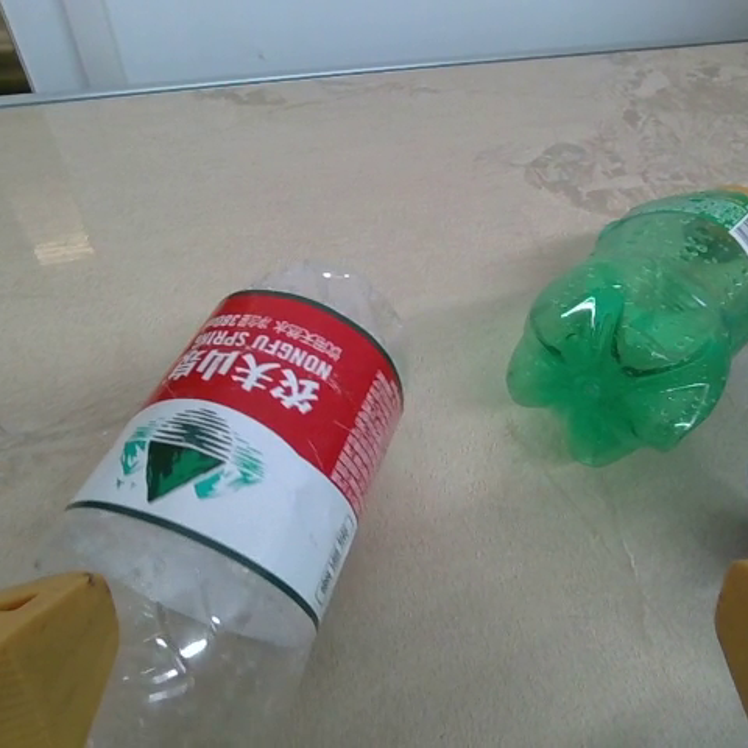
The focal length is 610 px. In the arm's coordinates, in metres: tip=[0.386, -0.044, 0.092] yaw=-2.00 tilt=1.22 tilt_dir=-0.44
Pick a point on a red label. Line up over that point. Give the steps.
Red label: pixel (275, 357)
Spot straight below the gripper: (393, 722)
Error right in the image ≈ -0.029 m
Error up in the image ≈ 0.055 m
Image right, in the arm's axes = (cos(yaw), sin(yaw)) = (cos(-2.00), sin(-2.00)) = (-0.416, -0.909)
Image up, in the arm's axes = (-sin(yaw), cos(yaw)) = (0.909, -0.416)
Move = error right · image right + error up · image up = -0.029 · (-0.416, -0.909) + 0.055 · (0.909, -0.416) = (0.062, 0.003) m
Target = tip + move = (0.386, -0.044) + (0.062, 0.003) = (0.448, -0.041) m
Length of the move = √(0.062² + 0.003²) = 0.062 m
Lined up to begin with (within 0.02 m)? 0.062 ≥ 0.02, so no
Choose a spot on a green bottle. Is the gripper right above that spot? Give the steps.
Green bottle: pixel (627, 346)
Spot straight below the gripper: (393, 722)
Error right in the image ≈ 0.058 m
Error up in the image ≈ 0.077 m
Image right, in the arm's axes = (cos(yaw), sin(yaw)) = (cos(-2.00), sin(-2.00)) = (-0.416, -0.909)
Image up, in the arm's axes = (-sin(yaw), cos(yaw)) = (0.909, -0.416)
Move = error right · image right + error up · image up = 0.058 · (-0.416, -0.909) + 0.077 · (0.909, -0.416) = (0.046, -0.085) m
Target = tip + move = (0.386, -0.044) + (0.046, -0.085) = (0.432, -0.129) m
Length of the move = √(0.046² + (-0.085)²) = 0.097 m
Lined up (within 0.02 m)? 0.097 ≥ 0.02, so no
